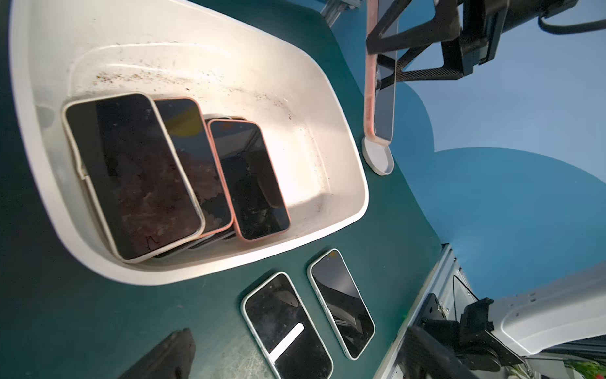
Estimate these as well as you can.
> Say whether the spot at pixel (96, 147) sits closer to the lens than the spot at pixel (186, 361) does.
No
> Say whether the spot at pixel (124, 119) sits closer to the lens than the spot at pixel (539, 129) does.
Yes
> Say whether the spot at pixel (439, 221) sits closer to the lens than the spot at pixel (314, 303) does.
No
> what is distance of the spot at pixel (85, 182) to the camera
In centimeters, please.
Around 17.9 centimetres
